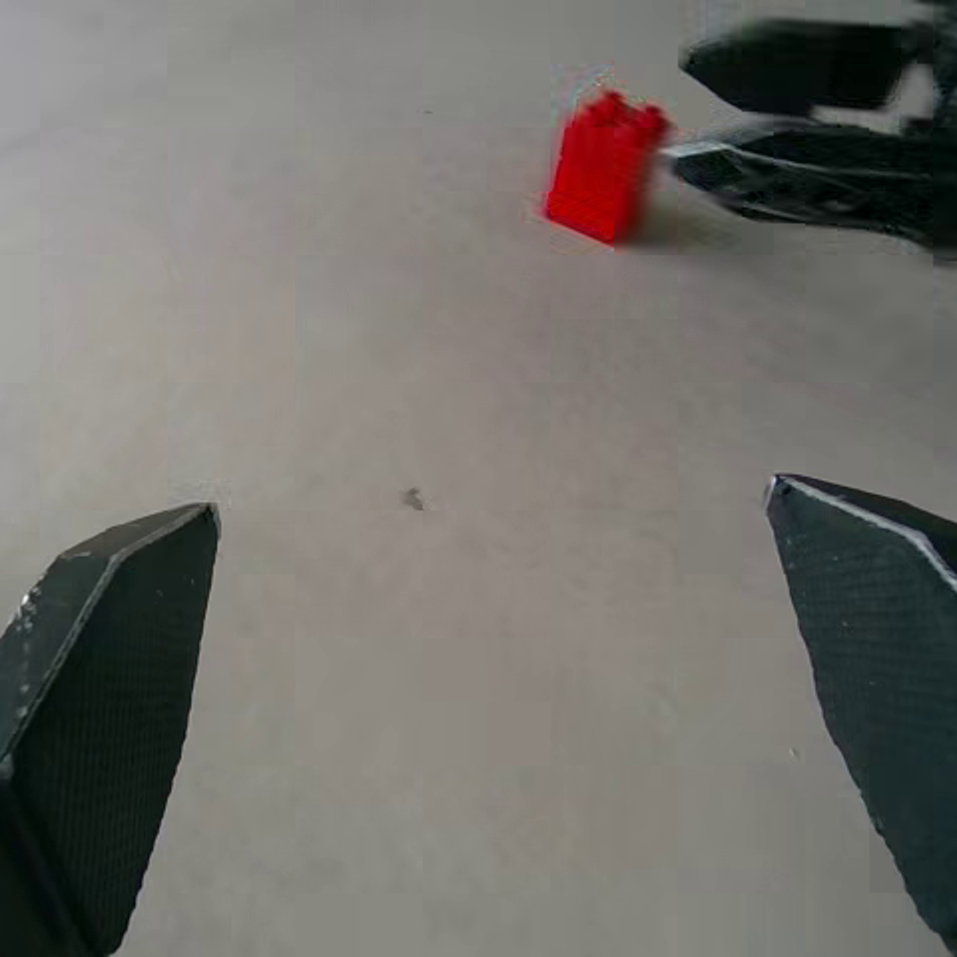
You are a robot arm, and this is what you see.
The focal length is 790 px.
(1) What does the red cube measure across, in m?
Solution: ~0.034 m
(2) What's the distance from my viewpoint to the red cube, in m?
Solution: ~0.271 m
